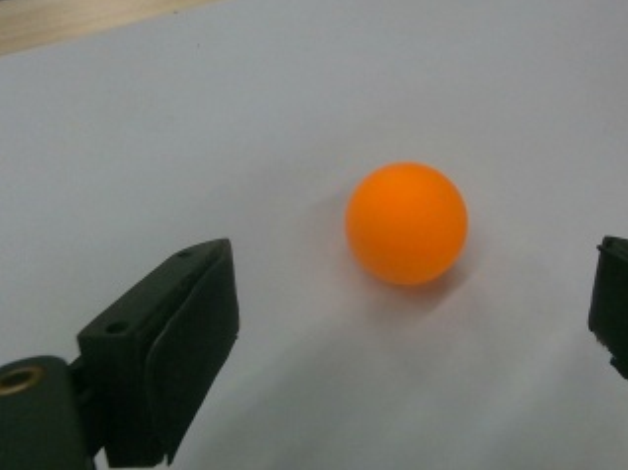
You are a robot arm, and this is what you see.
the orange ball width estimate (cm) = 3.8
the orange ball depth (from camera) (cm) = 12.7
